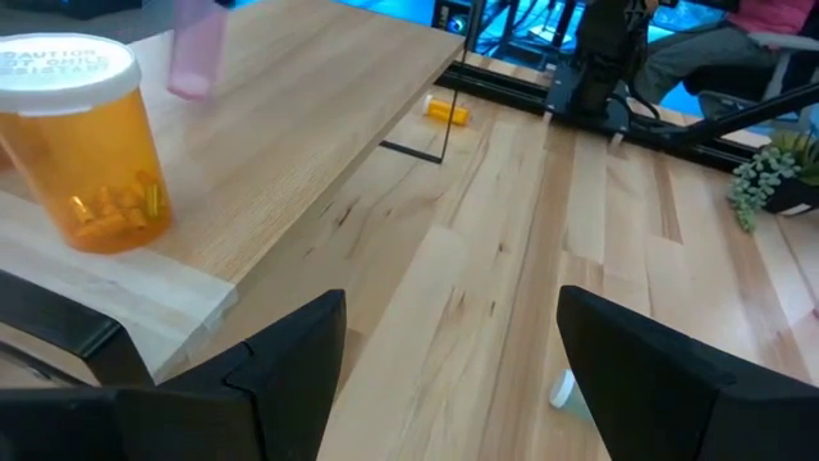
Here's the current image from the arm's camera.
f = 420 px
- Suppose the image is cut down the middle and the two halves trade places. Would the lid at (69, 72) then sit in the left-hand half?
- No
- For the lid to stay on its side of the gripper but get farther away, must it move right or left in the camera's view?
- Left
